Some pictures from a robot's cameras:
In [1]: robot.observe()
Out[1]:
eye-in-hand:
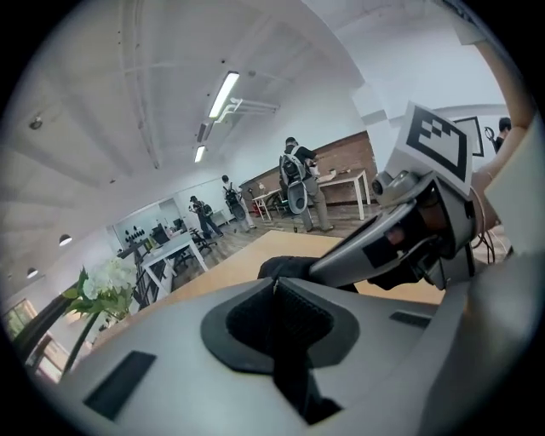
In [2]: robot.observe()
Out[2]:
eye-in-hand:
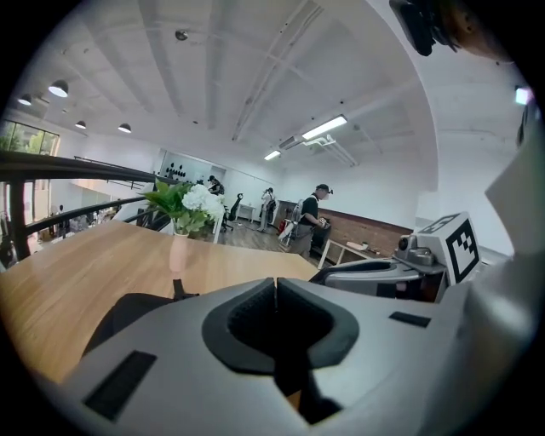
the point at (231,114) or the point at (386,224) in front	The point at (386,224).
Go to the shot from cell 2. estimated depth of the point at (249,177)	5.51 meters.
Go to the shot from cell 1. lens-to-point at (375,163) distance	1.93 meters.
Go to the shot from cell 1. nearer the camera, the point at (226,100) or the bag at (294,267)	The bag at (294,267).
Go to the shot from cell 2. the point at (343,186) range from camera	3.24 meters.
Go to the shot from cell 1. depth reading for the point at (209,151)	4.30 meters.
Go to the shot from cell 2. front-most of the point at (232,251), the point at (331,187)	The point at (232,251).
